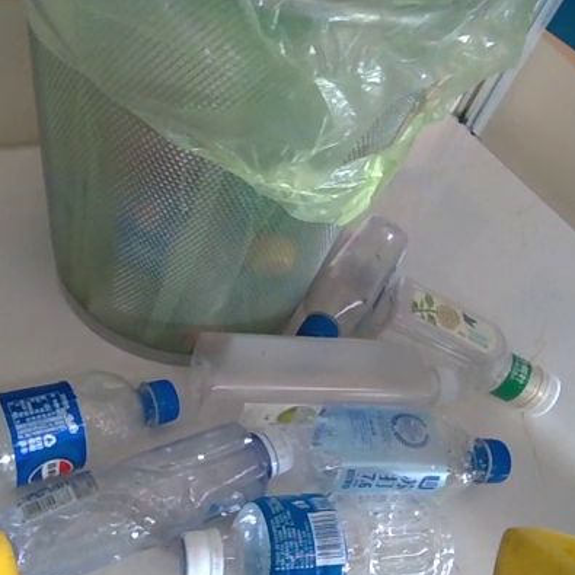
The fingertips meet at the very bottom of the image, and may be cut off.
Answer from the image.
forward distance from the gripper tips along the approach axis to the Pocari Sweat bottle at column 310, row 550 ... 7 inches
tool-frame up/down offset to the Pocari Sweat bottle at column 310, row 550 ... Down 6 inches
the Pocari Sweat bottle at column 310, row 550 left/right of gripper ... Right
